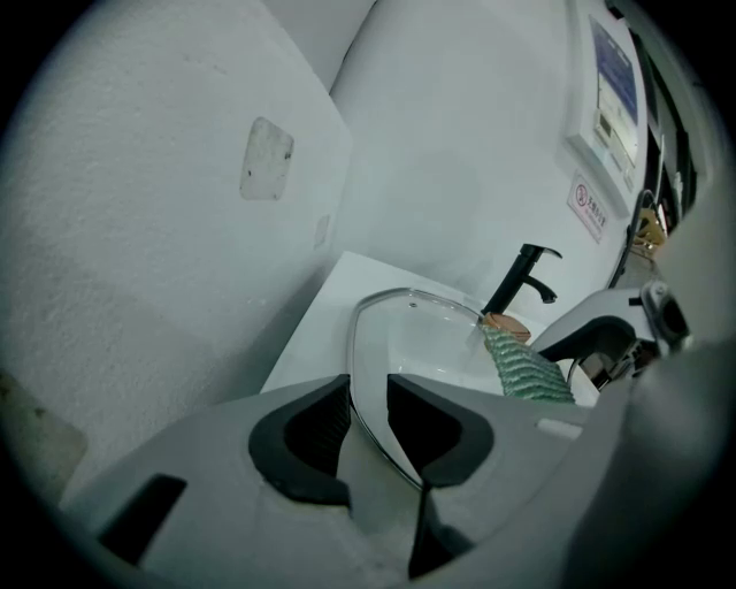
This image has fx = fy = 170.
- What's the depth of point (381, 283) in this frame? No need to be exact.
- 29cm or so.
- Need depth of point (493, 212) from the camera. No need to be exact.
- It's about 33cm away.
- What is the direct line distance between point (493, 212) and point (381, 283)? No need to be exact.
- 32cm or so.
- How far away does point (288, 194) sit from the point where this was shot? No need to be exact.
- Roughly 15cm.
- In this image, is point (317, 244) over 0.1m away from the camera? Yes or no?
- Yes
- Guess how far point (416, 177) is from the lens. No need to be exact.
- Approximately 31cm.
